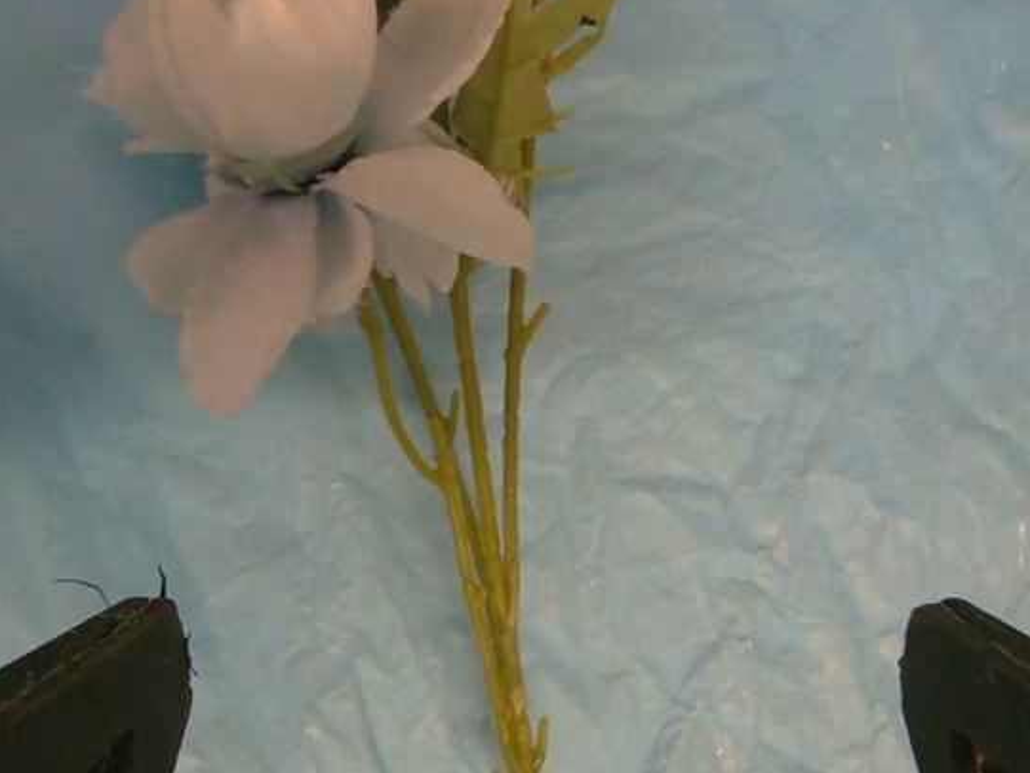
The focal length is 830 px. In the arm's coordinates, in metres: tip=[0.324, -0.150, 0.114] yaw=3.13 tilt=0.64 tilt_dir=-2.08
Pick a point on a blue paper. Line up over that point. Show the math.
Blue paper: at (935, 280)
Spot straight below the gripper: (401, 544)
Error right in the image ≈ 0.162 m
Error up in the image ≈ 0.072 m
Image right, in the arm's axes = (cos(yaw), sin(yaw)) = (cos(3.13), sin(3.13)) = (-1.000, 0.012)
Image up, in the arm's axes = (-sin(yaw), cos(yaw)) = (-0.012, -1.000)
Move = error right · image right + error up · image up = 0.162 · (-1.000, 0.012) + 0.072 · (-0.012, -1.000) = (-0.163, -0.070) m
Target = tip + move = (0.324, -0.150) + (-0.163, -0.070) = (0.161, -0.220) m
Distance to move = √((-0.163)² + (-0.070)²) = 0.177 m
Lined up to begin with (within 0.02 m)? 0.177 ≥ 0.02, so no
